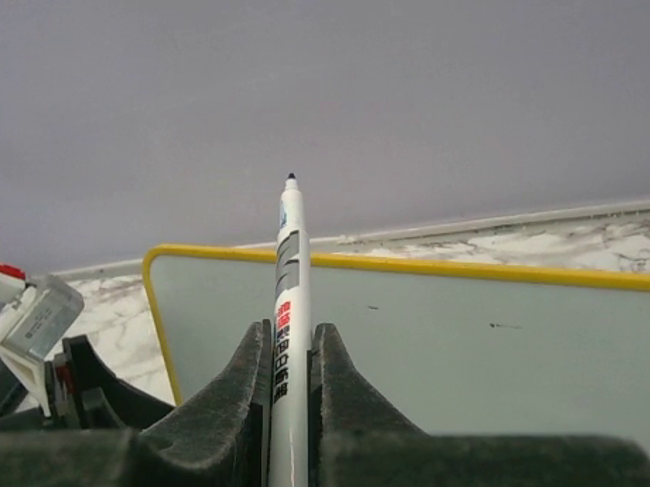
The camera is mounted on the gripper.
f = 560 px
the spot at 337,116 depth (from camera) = 66.6 cm
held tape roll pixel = Not in the image
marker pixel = 288,274
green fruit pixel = Not visible
